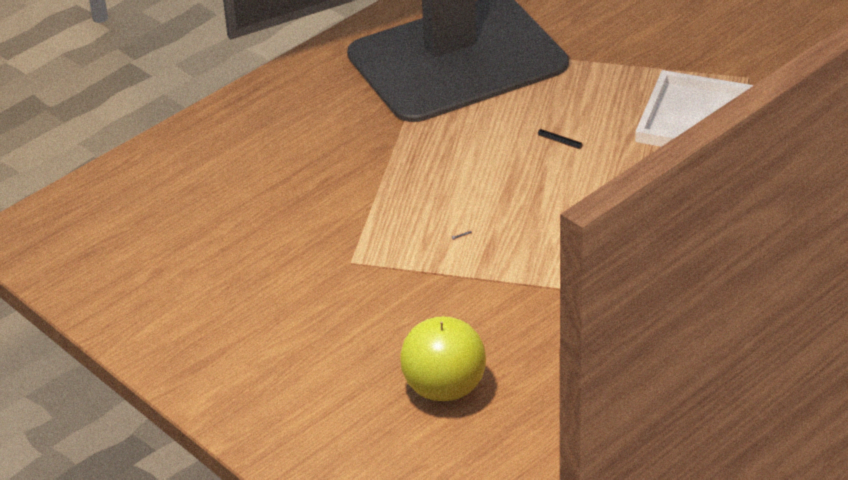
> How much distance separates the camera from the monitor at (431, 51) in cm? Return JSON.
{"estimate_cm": 250}
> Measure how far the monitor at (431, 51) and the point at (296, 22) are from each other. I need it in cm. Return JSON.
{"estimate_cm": 135}
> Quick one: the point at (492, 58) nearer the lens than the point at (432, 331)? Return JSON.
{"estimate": false}
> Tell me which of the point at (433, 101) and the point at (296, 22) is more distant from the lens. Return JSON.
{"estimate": "point at (296, 22)"}
